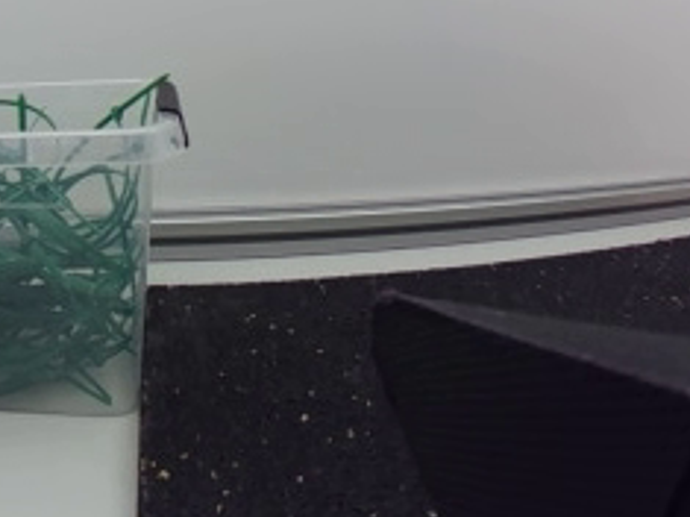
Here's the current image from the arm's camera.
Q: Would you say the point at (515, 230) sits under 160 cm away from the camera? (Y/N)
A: Y
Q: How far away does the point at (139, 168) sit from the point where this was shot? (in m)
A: ~0.302 m
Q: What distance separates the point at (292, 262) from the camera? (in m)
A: ~0.610 m
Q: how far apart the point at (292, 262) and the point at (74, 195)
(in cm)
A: ~32.2 cm
